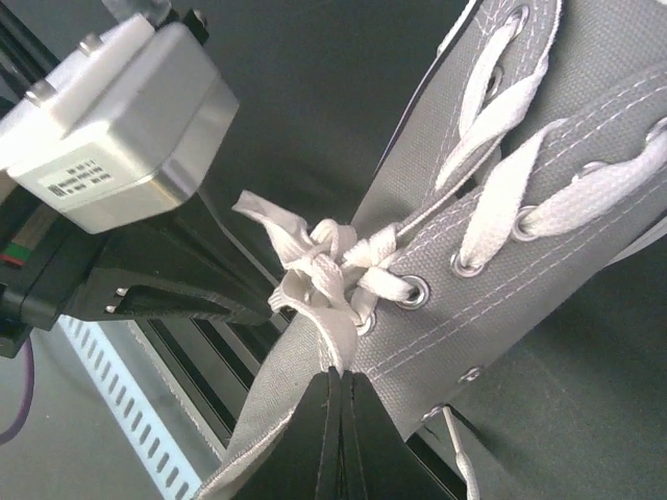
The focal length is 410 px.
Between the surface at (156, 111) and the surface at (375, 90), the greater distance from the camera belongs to the surface at (375, 90).
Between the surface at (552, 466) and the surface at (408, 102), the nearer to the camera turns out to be the surface at (552, 466).
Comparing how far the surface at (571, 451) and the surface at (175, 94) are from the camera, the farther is the surface at (571, 451).
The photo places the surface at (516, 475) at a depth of 0.150 m.
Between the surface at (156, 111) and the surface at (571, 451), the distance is 0.165 m.
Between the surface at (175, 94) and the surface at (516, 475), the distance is 0.167 m.
